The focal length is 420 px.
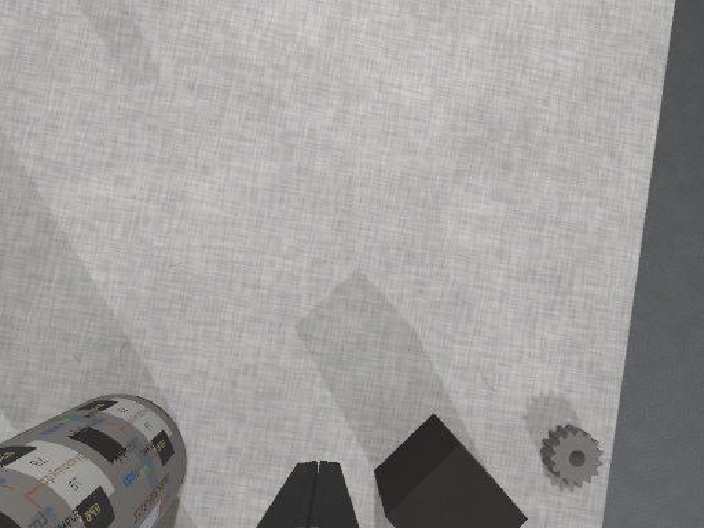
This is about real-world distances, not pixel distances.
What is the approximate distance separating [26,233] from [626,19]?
13.33 inches

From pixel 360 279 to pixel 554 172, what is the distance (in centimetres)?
12.0

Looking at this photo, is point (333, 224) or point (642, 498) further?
point (642, 498)

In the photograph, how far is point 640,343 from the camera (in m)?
1.124

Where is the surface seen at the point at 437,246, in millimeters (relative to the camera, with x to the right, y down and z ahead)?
(45, -9, 220)

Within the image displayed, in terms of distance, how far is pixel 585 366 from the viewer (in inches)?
8.73

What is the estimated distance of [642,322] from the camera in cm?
112.7

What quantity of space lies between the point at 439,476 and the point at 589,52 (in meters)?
0.233

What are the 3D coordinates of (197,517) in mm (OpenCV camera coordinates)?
(-76, 125, 206)

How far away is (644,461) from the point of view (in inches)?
43.64

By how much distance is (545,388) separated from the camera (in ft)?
0.721

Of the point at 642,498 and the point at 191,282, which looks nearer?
the point at 191,282

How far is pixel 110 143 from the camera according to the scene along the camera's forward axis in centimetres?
21.3

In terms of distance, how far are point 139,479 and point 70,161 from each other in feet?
0.513

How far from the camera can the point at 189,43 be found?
0.714 ft

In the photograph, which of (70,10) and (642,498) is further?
(642,498)

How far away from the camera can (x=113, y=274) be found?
0.688 ft
